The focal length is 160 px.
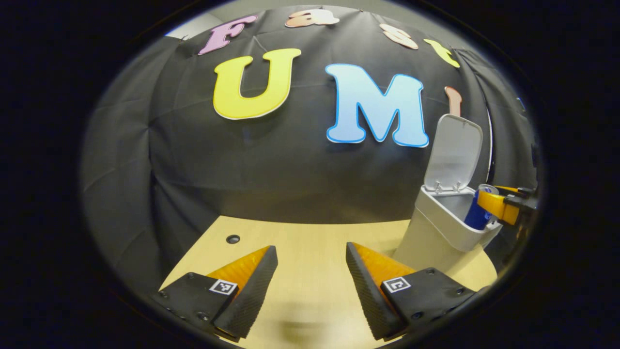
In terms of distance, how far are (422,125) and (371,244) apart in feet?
1.747

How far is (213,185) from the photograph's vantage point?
54.0 cm

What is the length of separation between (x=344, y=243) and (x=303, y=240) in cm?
14.8

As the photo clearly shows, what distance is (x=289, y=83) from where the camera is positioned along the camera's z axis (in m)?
0.406

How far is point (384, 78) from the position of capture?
0.394 m

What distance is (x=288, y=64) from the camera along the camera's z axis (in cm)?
38.2

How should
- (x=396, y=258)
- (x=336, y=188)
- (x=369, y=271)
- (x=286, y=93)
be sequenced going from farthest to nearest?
(x=336, y=188)
(x=286, y=93)
(x=396, y=258)
(x=369, y=271)

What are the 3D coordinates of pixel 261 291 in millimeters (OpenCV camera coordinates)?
(-35, 92, 79)

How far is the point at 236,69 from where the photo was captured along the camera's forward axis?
38.0 cm

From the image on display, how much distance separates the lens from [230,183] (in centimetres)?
53.5

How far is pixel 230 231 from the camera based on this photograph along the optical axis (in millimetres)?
525

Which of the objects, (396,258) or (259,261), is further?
(396,258)

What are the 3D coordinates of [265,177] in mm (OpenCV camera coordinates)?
(-154, -5, 522)

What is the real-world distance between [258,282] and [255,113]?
498 mm

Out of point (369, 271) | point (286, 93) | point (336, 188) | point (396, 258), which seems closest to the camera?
point (369, 271)

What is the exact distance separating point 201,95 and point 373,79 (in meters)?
0.643

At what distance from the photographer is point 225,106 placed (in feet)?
1.390

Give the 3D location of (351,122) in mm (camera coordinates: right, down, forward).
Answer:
(132, -201, 447)

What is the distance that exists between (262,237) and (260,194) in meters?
0.186

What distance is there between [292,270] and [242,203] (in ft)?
1.134

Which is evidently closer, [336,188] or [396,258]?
[396,258]

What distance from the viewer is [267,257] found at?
0.110 metres

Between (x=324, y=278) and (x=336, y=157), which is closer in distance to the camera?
(x=324, y=278)
